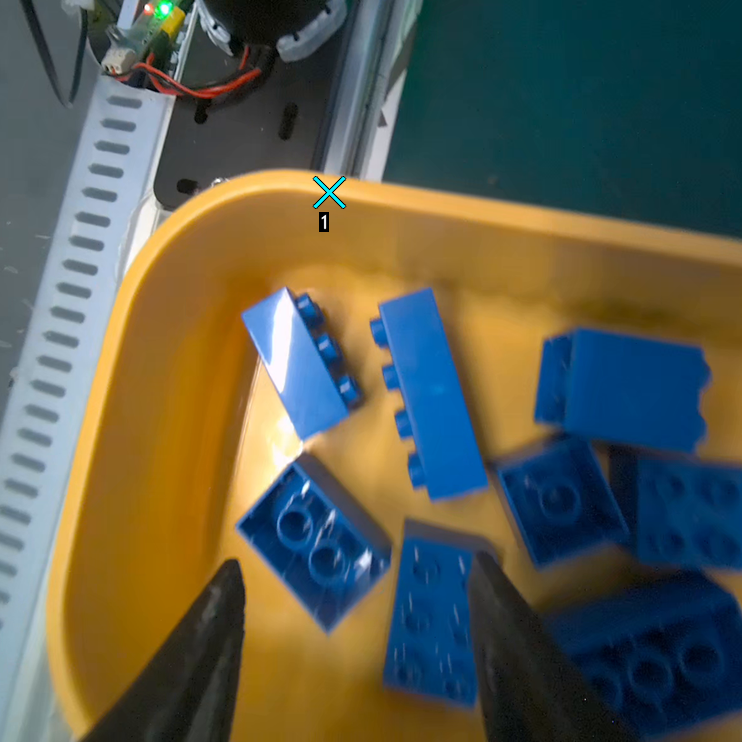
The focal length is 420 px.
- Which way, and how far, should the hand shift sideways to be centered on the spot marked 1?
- 3 mm left
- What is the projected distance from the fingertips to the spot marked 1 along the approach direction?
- 56 mm
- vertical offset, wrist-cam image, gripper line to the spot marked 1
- 70 mm up
